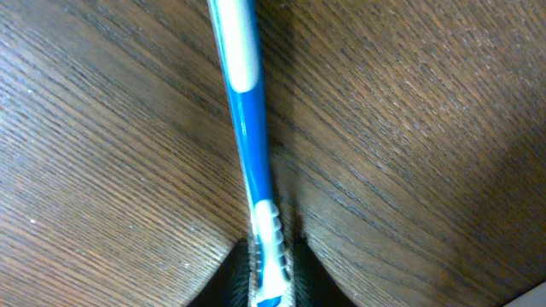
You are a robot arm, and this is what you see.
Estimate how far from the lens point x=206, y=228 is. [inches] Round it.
about 4 inches

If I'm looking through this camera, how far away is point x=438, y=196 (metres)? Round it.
about 0.10 metres

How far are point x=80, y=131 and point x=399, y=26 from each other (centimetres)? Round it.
about 10 centimetres

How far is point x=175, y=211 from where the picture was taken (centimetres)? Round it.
about 9 centimetres

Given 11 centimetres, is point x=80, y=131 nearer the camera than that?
yes

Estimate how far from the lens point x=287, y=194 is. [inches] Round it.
about 4 inches

